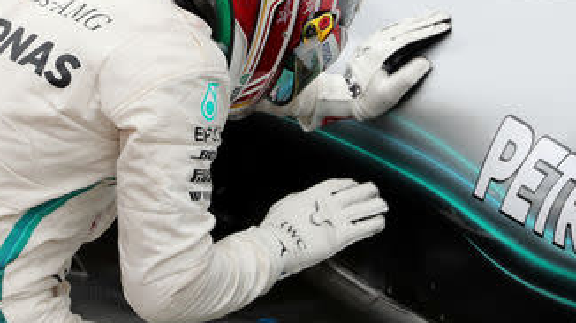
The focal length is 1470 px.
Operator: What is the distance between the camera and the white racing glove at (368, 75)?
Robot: Maybe 1.959 m.
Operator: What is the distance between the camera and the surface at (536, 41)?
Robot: Maybe 1.831 m.
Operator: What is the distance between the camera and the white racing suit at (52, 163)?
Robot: Maybe 1.622 m.
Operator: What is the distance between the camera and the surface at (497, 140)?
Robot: Maybe 1.812 m.
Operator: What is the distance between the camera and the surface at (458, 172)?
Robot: Maybe 1.847 m.
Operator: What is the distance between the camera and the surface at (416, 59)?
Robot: Maybe 1.929 m.
